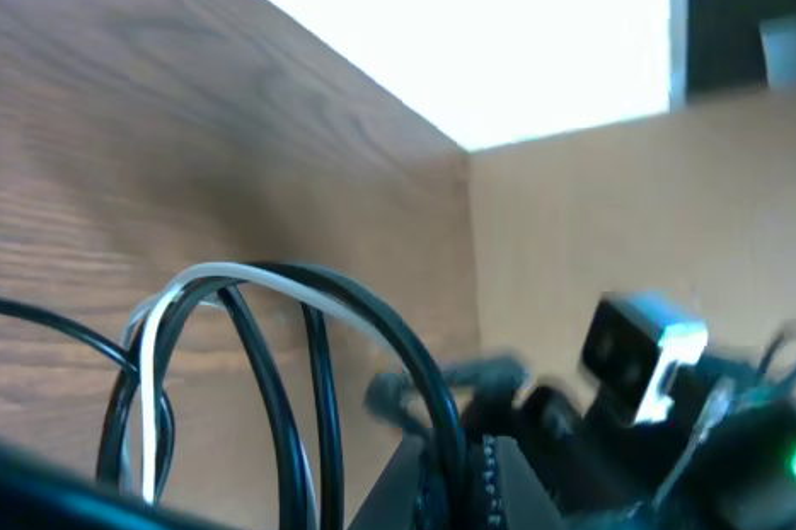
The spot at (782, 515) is 371 millimeters above the table.
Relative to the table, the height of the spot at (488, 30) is 170 millimeters.
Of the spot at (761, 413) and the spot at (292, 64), the spot at (761, 413) is higher.
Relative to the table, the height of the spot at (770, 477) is 367 millimeters.
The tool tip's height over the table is 296 millimeters.
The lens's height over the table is 334 millimeters.
